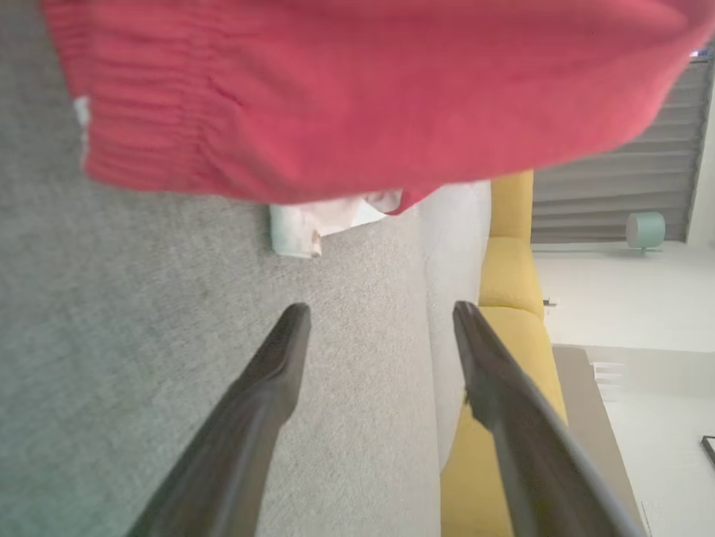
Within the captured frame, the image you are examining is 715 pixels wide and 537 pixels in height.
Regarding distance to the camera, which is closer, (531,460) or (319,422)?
(531,460)

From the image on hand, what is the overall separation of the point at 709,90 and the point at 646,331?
2234mm

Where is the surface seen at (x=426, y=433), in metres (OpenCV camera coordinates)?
(0.071, 0.171, 0.365)

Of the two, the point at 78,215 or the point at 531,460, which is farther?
the point at 78,215

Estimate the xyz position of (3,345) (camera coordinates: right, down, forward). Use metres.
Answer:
(-0.070, 0.015, 0.072)

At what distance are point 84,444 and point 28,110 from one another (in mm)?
74

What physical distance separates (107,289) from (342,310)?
11.4 cm

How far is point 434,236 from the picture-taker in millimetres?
749

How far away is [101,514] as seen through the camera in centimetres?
8.8

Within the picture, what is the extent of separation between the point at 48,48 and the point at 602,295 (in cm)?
279.7

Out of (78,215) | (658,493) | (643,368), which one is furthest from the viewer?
(643,368)

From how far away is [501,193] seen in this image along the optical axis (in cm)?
263.2

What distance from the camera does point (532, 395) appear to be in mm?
70

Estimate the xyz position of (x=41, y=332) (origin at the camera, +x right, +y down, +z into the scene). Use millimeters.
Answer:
(-67, 13, 78)

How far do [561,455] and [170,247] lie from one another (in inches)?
4.13

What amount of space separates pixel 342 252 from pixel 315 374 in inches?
2.47

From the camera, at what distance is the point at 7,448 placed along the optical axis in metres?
0.073

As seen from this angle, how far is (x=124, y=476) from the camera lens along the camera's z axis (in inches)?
3.65

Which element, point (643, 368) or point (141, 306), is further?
point (643, 368)

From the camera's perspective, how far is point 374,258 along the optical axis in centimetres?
23.0

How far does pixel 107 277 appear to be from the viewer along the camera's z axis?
8.9 centimetres

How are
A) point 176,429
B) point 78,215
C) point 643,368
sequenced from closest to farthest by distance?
1. point 78,215
2. point 176,429
3. point 643,368

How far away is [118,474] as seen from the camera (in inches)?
3.59
